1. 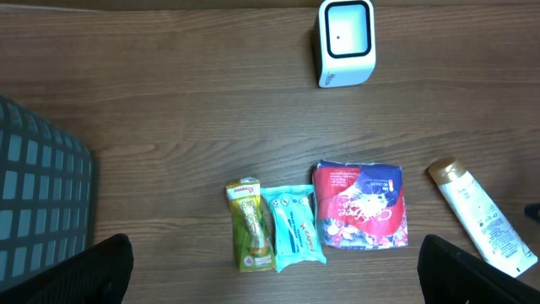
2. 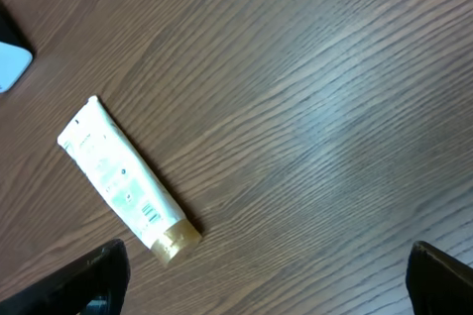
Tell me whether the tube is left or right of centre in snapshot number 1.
Right.
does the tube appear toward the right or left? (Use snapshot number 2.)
Left.
